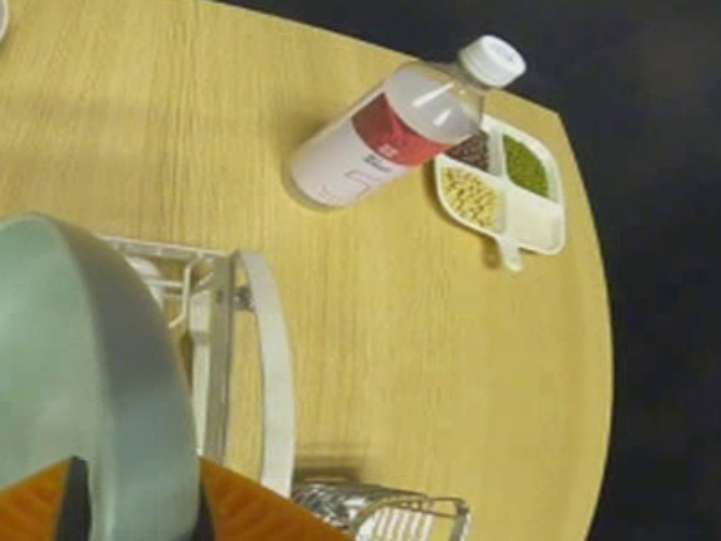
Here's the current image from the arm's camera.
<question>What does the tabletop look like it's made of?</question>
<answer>It looks like light-coloured wood or a wood-look laminate.</answer>
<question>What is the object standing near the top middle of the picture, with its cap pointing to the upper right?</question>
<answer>It is a clear plastic bottle with a white cap and a label.</answer>
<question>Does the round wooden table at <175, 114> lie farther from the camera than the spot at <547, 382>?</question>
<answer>nope</answer>
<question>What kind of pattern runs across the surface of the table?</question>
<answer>It has a fine, streaky wood-grain pattern.</answer>
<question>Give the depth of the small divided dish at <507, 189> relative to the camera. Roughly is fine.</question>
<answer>0.58m</answer>
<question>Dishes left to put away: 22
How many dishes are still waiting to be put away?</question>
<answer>22 dishes</answer>
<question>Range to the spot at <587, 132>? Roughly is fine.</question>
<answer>0.78m</answer>
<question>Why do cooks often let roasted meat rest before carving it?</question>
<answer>Resting helps the meat hold on to its juices when it is cut.</answer>
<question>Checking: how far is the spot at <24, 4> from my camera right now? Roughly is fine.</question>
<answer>0.36m</answer>
